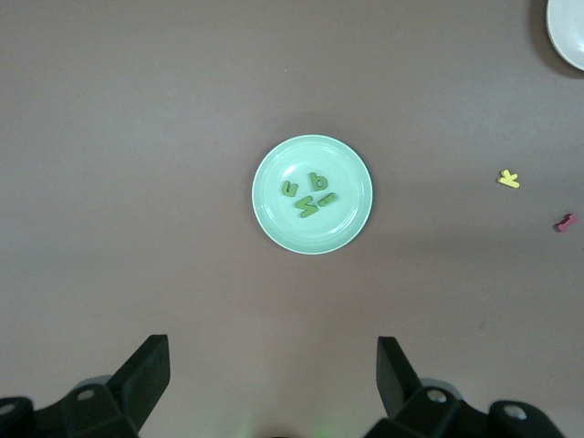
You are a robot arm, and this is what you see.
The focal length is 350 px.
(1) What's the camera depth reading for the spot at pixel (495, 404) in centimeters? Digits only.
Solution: 10.1
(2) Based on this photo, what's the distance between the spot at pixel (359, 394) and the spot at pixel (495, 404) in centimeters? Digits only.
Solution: 65.1
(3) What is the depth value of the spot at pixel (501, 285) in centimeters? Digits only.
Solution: 62.8
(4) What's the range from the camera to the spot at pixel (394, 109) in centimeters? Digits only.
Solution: 58.0
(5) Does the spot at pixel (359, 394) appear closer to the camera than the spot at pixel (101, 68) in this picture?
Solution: no
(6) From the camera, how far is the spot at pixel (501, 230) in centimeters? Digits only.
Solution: 60.9
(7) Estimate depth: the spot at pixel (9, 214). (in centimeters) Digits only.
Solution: 64.7
